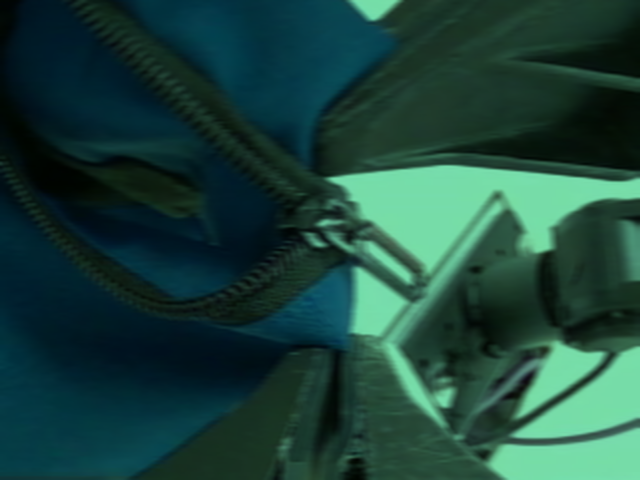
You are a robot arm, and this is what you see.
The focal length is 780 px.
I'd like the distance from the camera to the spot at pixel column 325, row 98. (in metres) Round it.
0.14 m
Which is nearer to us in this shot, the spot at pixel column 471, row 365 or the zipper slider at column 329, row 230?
the zipper slider at column 329, row 230
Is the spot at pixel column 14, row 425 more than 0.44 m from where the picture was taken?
no
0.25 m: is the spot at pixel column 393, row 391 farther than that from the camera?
no
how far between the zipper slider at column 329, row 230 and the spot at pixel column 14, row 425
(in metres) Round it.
0.10 m
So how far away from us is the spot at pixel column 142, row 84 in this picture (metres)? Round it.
0.16 m
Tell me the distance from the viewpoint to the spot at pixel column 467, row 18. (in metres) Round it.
0.13 m
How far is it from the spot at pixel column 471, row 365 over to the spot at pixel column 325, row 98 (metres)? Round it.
0.41 m
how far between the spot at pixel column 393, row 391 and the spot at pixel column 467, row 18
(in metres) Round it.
0.06 m
